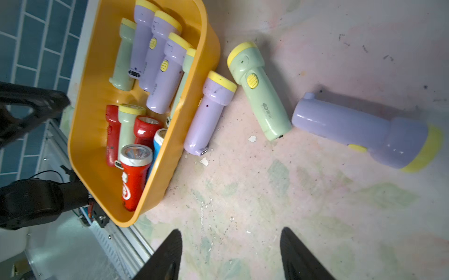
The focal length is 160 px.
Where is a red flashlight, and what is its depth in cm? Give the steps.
Location: (111, 108)
Opposite edges: (112, 105), (114, 165)
Size in pixels = √((114 - 112)² + (165 - 105)²) = 60 px
Real size ≈ 11.7 cm
Distance from the camera = focal length · real size / size in pixels = 160 · 11.7 / 60 = 31.2 cm
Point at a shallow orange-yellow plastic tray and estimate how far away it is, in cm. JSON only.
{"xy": [100, 177], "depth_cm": 33.4}
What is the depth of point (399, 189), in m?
0.176
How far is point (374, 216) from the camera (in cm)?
18.5
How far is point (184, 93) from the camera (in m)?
0.204
